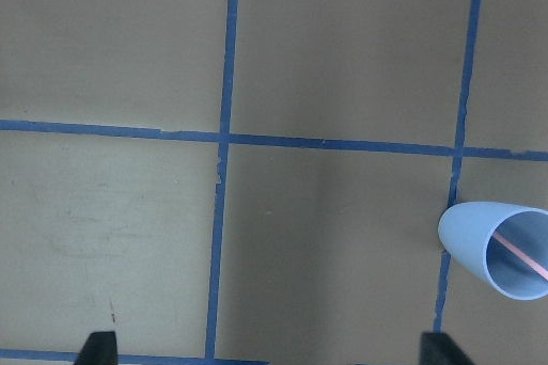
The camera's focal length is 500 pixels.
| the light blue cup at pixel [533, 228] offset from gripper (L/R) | Right 0.265 m. |
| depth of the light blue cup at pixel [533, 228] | 0.450 m. |
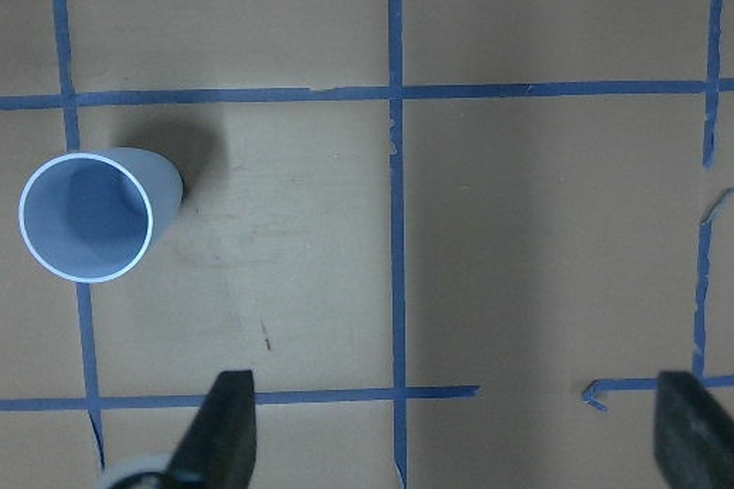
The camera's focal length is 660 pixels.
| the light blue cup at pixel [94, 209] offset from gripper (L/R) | Left 0.233 m. |
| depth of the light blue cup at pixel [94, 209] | 0.470 m. |
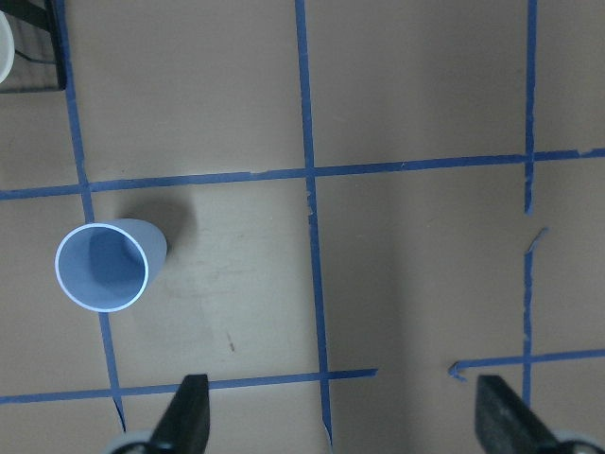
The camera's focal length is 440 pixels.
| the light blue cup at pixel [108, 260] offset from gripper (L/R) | Left 0.220 m. |
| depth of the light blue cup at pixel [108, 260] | 0.458 m. |
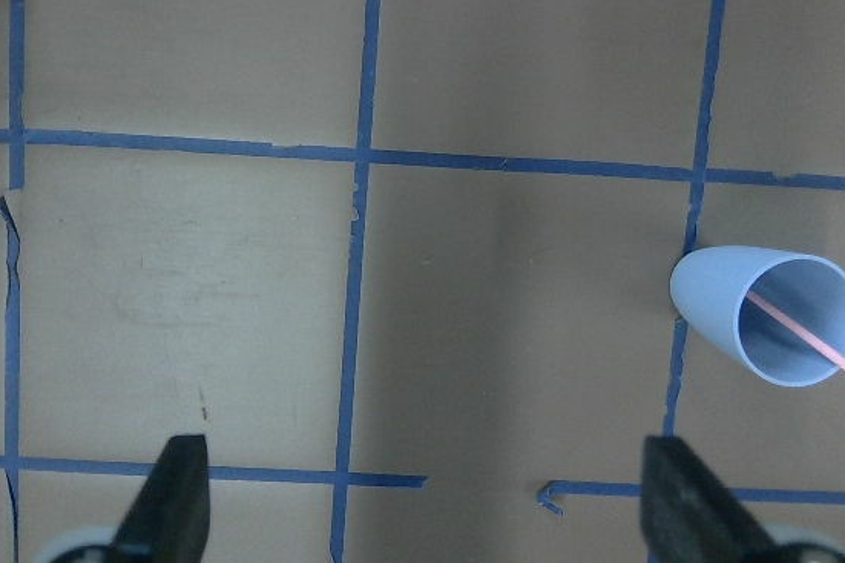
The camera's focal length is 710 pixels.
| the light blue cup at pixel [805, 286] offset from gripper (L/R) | Right 0.267 m. |
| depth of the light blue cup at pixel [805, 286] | 0.453 m. |
